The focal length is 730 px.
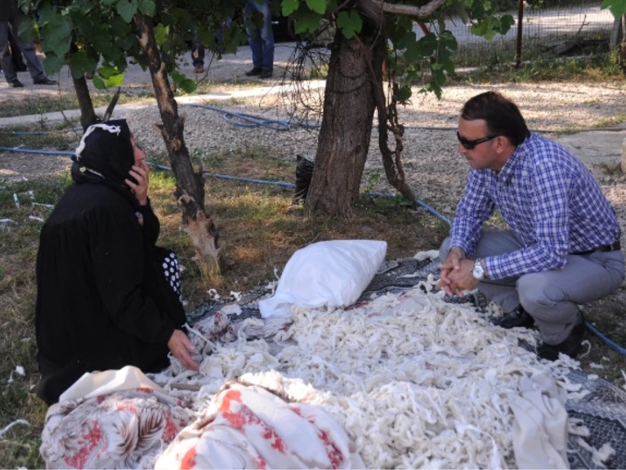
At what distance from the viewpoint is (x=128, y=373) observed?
2753 mm

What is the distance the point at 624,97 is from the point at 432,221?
525cm

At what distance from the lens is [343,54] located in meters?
4.74

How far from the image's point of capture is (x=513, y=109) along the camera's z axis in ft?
10.6

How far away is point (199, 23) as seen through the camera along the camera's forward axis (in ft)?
15.3

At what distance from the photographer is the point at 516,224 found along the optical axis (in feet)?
11.5

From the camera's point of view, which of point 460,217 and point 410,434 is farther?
point 460,217

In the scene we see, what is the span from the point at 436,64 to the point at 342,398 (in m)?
2.53

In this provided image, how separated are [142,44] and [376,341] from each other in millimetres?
2040

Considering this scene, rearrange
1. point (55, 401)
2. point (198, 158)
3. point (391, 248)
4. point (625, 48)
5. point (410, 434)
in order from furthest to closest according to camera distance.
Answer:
point (625, 48), point (198, 158), point (391, 248), point (55, 401), point (410, 434)

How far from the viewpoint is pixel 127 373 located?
9.03 ft

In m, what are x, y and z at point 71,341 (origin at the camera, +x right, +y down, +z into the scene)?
(-0.97, 0.43, 2.93)

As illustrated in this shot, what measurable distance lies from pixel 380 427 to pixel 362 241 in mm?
1773

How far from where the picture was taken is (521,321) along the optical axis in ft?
11.7

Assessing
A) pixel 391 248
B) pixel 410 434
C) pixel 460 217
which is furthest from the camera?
pixel 391 248

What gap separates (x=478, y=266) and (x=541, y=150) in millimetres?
573

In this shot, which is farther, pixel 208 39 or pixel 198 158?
pixel 198 158

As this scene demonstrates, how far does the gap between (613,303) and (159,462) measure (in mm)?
2620

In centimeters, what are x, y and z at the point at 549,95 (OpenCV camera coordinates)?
(302, -178, 937)

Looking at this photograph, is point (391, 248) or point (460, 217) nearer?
point (460, 217)

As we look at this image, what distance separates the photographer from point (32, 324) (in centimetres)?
386

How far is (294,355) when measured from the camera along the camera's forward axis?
323cm

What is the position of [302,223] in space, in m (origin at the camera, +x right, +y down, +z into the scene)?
(-0.07, -0.08, 4.95)
